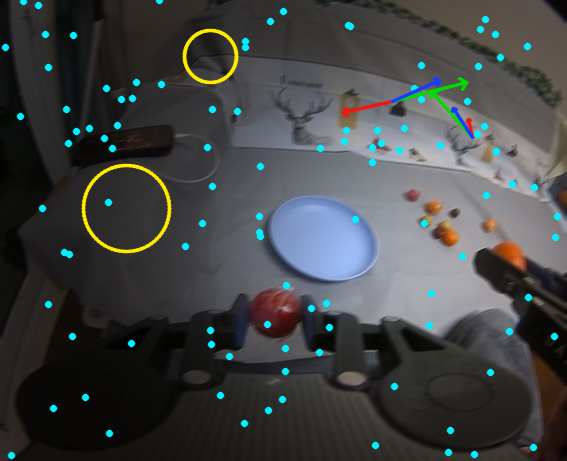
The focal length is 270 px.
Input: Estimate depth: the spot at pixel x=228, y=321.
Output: 10.3 centimetres
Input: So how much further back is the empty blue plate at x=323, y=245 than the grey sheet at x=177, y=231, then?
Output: 12.9 centimetres
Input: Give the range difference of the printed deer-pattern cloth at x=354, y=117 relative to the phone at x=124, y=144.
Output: 41.3 centimetres
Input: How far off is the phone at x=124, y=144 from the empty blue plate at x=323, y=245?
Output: 37.1 centimetres
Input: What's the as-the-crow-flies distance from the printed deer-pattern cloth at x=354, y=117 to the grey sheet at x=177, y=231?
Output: 66.0 centimetres
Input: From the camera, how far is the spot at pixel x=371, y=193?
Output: 59.3 centimetres
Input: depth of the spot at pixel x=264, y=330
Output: 13.1 centimetres
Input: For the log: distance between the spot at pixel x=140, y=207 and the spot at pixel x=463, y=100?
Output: 100.1 centimetres
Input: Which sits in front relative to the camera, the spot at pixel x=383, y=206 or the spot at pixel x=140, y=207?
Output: The spot at pixel x=140, y=207
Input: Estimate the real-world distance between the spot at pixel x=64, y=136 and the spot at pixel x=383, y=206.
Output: 109.8 centimetres
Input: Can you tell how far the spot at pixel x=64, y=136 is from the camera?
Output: 70.0 centimetres
